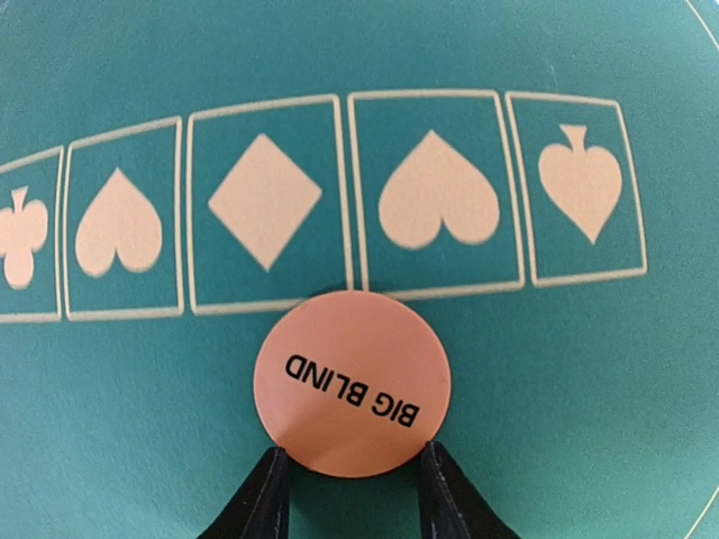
Distance of the orange round button seen at (354, 383) relative to the green mat seen at (584, 383)?
67mm
How far into the scene is the spot at (534, 215), counting from the camera?
96mm
Range to the orange round button seen at (354, 383)?
90mm
Depth to the spot at (546, 500), please.
93mm
From the camera, how far is the green mat seen at (584, 383)?
94mm
Where along the depth axis is the spot at (495, 345), counting from the camera?
95mm
How far away does the spot at (598, 126) sit from the point where this was shot?
97mm
how far between the spot at (153, 297) and the spot at (546, 500)
130mm
